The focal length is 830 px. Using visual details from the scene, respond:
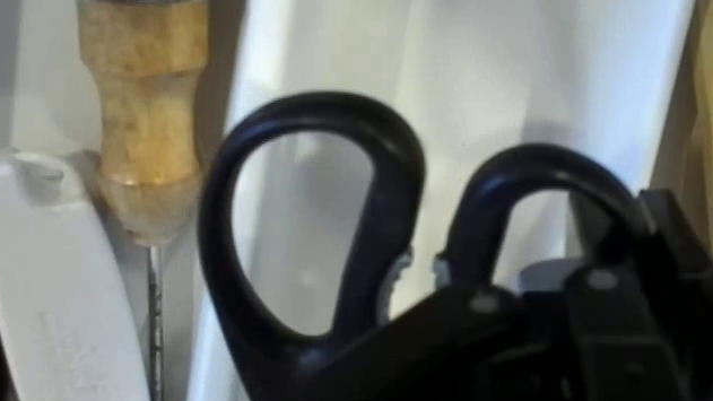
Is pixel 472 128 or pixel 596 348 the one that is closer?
pixel 596 348

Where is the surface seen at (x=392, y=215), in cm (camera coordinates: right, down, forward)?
(0.7, 0.3, 16.0)

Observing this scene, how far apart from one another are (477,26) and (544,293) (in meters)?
0.115

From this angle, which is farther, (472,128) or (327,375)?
(472,128)

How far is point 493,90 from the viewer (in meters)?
0.233

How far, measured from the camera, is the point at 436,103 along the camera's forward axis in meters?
0.234

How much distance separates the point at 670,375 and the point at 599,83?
13.4cm

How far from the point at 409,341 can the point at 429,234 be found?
0.136m

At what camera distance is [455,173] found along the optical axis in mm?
241

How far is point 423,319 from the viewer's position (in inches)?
4.61

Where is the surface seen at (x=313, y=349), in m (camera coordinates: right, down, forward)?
(-0.008, 0.030, 0.172)

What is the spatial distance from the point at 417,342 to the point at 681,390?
35 mm

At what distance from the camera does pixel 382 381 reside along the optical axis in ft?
0.342

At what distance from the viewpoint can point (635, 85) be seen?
7.74 inches

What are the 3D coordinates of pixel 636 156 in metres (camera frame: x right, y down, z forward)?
(0.068, -0.011, 0.196)

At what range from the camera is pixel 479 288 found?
4.75 inches

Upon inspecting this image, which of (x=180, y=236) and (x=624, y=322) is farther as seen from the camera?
(x=180, y=236)

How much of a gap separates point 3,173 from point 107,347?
0.169 ft

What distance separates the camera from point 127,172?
0.693ft

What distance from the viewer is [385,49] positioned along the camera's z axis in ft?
0.751

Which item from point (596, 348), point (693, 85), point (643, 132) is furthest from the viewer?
point (693, 85)

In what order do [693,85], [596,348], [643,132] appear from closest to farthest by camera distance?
[596,348] → [643,132] → [693,85]
